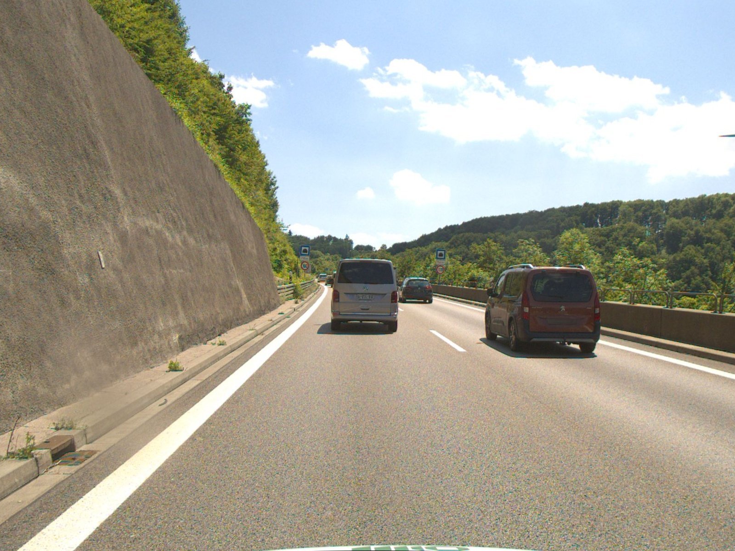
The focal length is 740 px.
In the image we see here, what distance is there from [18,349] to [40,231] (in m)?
1.70

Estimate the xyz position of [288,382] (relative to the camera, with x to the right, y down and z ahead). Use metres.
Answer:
(-1.11, 1.44, 10.49)

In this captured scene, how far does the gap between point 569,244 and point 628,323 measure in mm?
30707

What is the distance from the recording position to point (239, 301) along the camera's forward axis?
67.7ft

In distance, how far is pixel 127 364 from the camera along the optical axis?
387 inches

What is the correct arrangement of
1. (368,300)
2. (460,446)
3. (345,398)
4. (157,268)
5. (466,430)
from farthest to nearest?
(368,300)
(157,268)
(345,398)
(466,430)
(460,446)

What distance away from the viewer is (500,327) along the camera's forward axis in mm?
17781

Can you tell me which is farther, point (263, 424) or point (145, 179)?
point (145, 179)

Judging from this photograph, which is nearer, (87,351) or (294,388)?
(87,351)

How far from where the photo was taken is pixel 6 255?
7.19 meters

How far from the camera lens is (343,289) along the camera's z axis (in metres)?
19.5

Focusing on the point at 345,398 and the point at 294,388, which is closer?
the point at 345,398

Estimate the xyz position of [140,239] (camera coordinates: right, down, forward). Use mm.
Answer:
(-3694, -554, 12070)

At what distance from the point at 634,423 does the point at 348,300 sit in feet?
39.5

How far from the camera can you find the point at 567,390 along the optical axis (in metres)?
10.2

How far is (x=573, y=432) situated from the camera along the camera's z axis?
7.37 meters

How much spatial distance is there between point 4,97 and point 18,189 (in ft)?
3.48

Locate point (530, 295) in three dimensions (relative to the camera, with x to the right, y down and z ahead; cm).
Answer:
(330, 38, 1495)

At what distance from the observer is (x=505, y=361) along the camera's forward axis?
13.7 metres

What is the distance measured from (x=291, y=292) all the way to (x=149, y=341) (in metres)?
27.8

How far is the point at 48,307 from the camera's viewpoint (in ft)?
25.6

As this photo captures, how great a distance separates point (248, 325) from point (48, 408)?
41.6 feet

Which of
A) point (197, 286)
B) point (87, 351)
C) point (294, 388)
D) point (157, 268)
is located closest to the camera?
point (87, 351)
